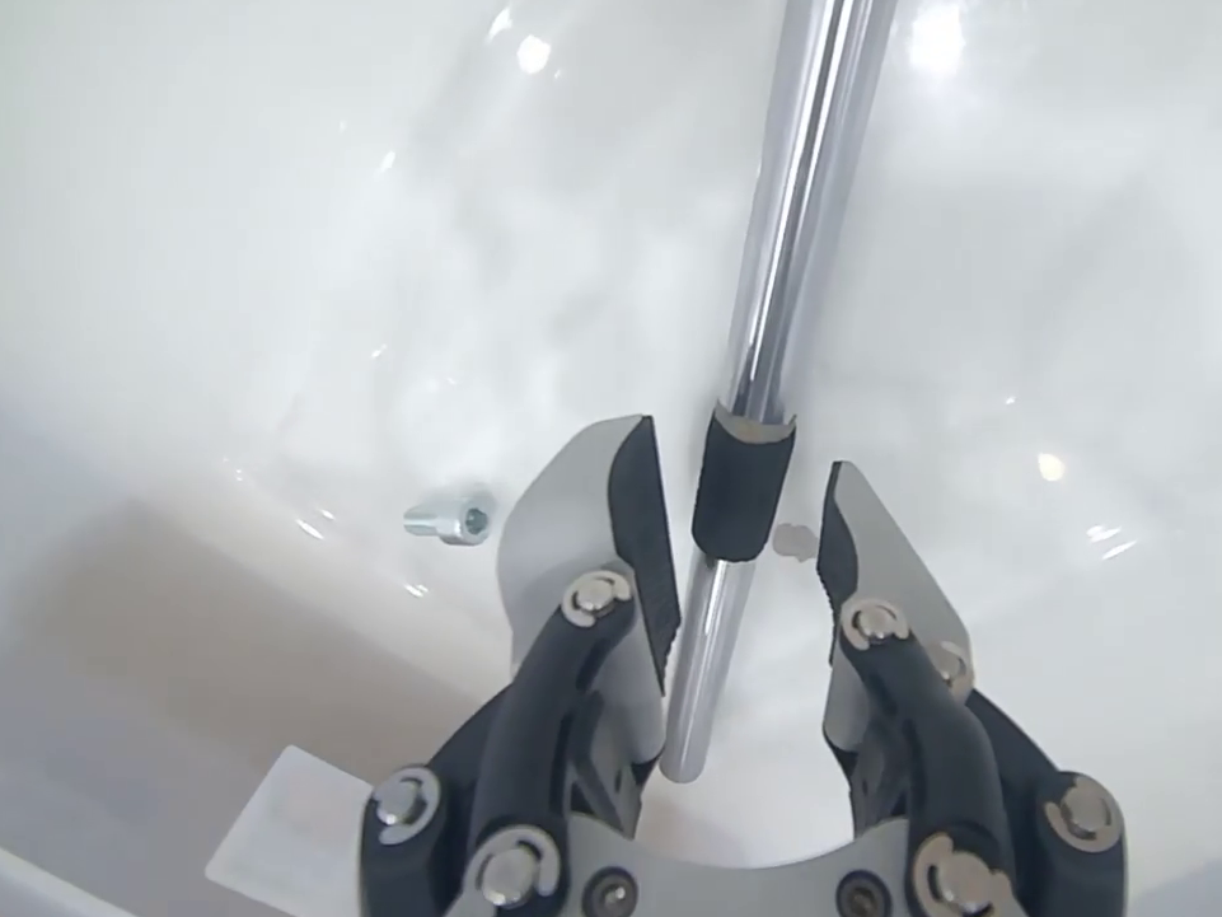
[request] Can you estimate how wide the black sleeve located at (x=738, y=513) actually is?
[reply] It measures about 0.018 meters.
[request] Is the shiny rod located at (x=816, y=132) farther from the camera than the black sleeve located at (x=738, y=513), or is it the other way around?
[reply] That's the black sleeve.
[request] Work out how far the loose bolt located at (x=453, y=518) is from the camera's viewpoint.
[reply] It's 0.162 meters away.
